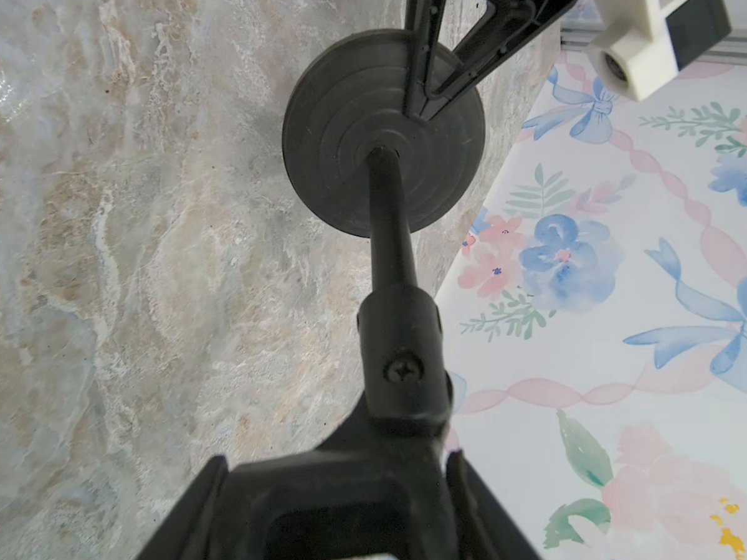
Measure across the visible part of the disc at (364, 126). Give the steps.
Actual span ~ 10.9 cm
Endpoints: (303, 74), (455, 203)
Span in the image = sqrt((455 - 303)**2 + (203 - 74)**2) = 199 px
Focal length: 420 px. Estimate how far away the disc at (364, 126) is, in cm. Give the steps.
Depth = focal length * actual span / span in the image = 420 * 10.9 / 199 = 23.0 cm
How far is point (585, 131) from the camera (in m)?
0.715
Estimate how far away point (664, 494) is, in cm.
49.4
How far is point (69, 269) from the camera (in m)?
0.240
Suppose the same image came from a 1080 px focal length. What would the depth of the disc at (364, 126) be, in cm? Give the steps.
Depth = focal length * actual span / span in the image = 1080 * 10.9 / 199 = 59.2 cm
